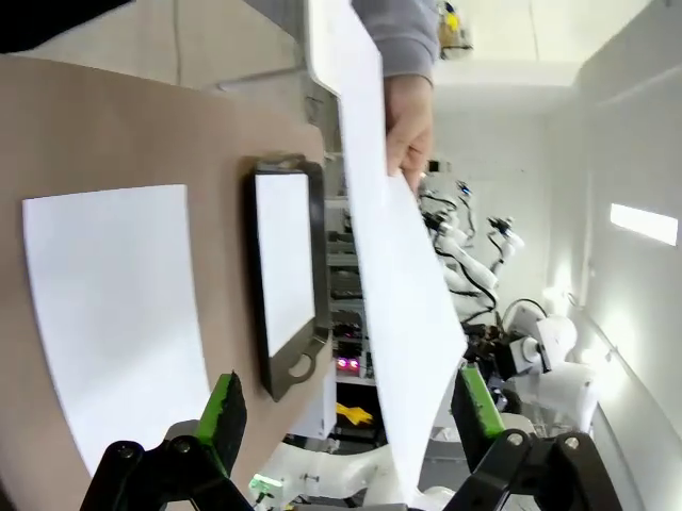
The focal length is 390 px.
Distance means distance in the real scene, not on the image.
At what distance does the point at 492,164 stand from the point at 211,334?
4149mm

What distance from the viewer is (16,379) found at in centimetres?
20.7

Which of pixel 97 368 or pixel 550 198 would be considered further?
pixel 550 198

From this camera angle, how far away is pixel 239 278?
1.752ft

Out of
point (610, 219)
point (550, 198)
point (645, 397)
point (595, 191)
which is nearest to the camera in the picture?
point (645, 397)

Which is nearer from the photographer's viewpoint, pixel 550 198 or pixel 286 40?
pixel 286 40

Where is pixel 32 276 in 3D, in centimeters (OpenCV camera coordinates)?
(-23.7, 1.2, 22.9)

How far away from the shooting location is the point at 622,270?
7.644 ft

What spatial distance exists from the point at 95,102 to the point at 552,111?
4253 mm

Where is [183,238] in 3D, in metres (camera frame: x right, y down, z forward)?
(-0.179, -0.025, 0.415)

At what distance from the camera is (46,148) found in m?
0.232

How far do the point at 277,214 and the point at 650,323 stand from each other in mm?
2535

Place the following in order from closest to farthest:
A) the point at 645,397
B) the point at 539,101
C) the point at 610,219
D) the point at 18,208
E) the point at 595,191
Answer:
the point at 18,208, the point at 645,397, the point at 610,219, the point at 595,191, the point at 539,101

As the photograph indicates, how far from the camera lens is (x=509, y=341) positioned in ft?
1.829

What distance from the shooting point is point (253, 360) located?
1.890 feet

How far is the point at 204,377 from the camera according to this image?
17.79 inches

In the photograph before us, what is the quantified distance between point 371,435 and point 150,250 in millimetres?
2463

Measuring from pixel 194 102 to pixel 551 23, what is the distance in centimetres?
380.4

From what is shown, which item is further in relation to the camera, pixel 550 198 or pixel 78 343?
pixel 550 198

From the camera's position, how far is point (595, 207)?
109.25 inches

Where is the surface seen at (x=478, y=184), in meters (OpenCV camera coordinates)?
(1.553, -0.858, 4.099)

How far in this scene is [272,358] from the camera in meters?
0.621

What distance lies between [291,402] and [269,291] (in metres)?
0.255
